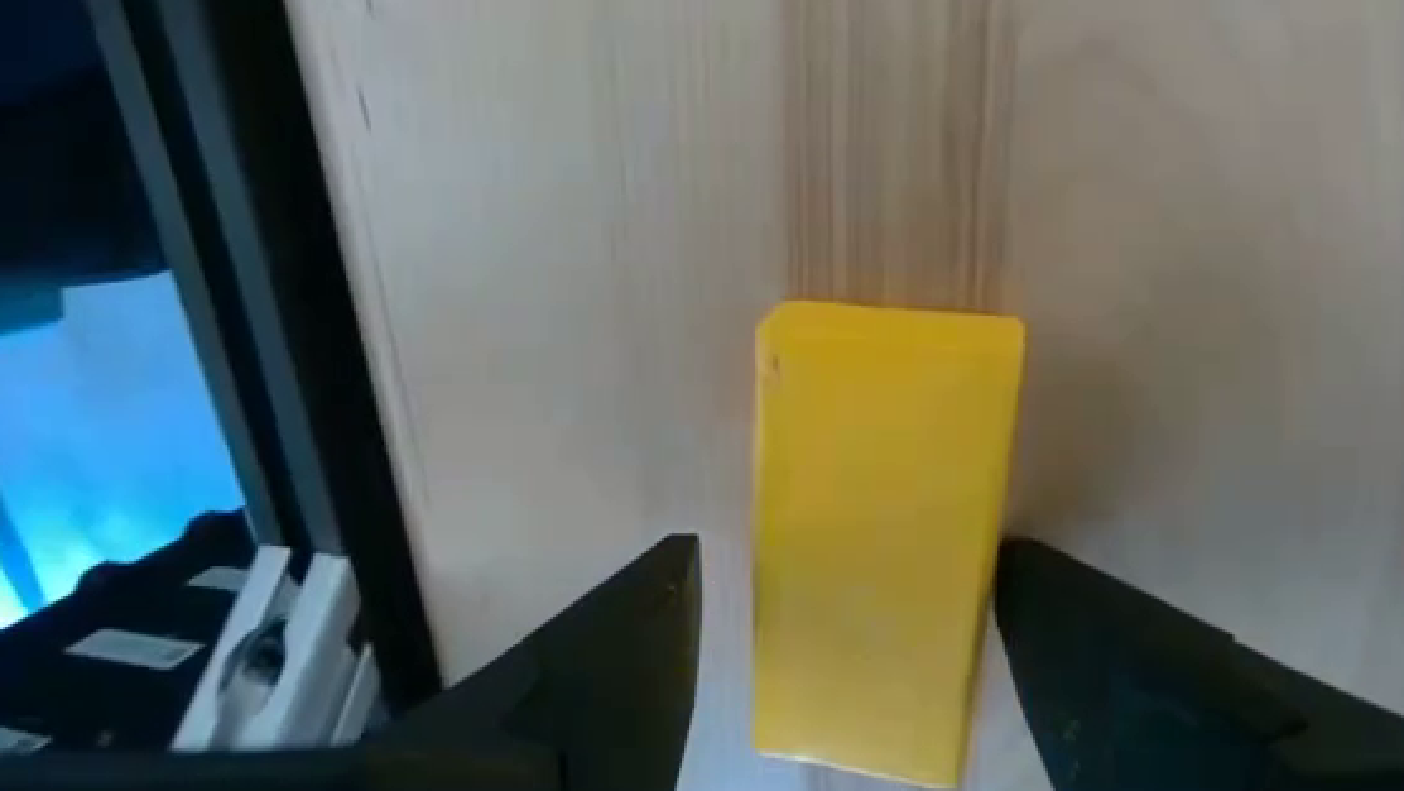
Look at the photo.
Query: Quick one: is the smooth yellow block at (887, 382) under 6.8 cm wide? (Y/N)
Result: Y
